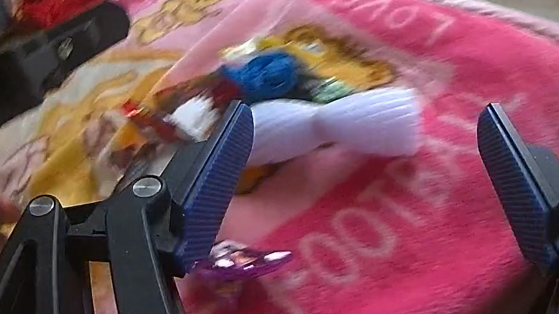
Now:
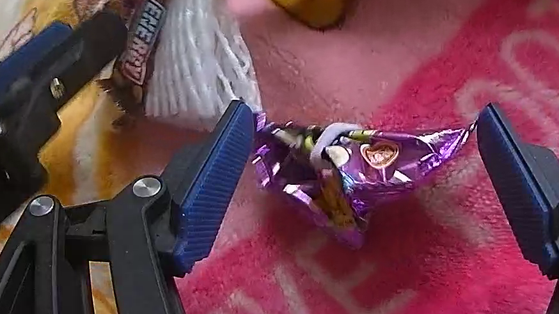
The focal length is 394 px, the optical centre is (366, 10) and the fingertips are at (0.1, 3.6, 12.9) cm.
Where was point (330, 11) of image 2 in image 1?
[248, 184]
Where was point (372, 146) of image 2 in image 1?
[243, 254]
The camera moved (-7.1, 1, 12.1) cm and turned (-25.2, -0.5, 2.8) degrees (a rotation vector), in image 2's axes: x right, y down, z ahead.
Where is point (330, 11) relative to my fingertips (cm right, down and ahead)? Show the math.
In image 1: (248, 184)
Lens distortion: too large to triangulate
Depth ≈ 19.2 cm
Right of the camera = (x - centre x) * depth / focal length = (330 - 366) * 19.2 / 394 = -1.8 cm
Down from the camera = (y - centre y) * depth / focal length = (11 - 10) * 19.2 / 394 = 0.0 cm
From the fingertips = (right, down, depth) - fingertips = (-1.8, 0.0, 19.2) - (0.1, 3.6, 12.9) = (-1.9, -3.6, 6.3) cm
Would the fingertips close on that exact spot? no
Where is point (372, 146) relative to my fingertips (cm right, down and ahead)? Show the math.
In image 1: (243, 254)
Lens distortion: too large to triangulate
Depth ≈ 12.1 cm
Right of the camera ≈ 0.2 cm
Down from the camera ≈ 4.4 cm
From the fingertips = (right, down, depth) - fingertips = (0.2, 4.4, 12.1) - (0.1, 3.6, 12.9) = (0.1, 0.8, -0.8) cm
Would the fingertips close on that exact spot? yes
